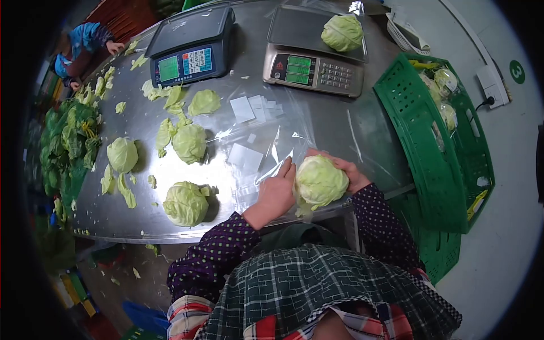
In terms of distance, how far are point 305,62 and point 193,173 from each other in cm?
51.6

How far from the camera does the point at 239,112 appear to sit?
1.672 ft

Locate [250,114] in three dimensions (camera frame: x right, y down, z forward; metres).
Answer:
(-0.112, -0.155, 0.517)

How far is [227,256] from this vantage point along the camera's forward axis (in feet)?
0.895

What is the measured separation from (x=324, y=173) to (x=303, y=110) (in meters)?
0.283

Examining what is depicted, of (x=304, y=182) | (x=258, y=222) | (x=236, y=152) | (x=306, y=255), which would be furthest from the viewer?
(x=236, y=152)

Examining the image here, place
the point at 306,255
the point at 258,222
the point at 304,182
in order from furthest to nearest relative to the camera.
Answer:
the point at 304,182
the point at 258,222
the point at 306,255

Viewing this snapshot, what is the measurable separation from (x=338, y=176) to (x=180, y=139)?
0.402m

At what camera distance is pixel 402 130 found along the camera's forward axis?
0.518 m

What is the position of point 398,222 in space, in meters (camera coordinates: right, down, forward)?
(0.256, 0.133, 0.324)

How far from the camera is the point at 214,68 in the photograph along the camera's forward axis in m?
0.498

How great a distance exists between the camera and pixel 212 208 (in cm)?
49.4

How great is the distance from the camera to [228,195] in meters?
0.518

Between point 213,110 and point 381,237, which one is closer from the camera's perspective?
point 381,237

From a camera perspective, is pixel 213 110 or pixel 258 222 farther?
pixel 213 110

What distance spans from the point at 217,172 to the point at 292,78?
0.388m

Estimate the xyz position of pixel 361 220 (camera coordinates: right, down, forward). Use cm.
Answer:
(18.4, 13.8, 38.7)

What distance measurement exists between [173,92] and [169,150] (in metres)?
0.228

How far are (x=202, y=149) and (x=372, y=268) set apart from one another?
48.9cm

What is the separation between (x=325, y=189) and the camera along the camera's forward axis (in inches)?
13.44

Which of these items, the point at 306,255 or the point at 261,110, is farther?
the point at 261,110

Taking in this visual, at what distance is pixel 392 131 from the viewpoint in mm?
578

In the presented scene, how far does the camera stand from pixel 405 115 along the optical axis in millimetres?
477
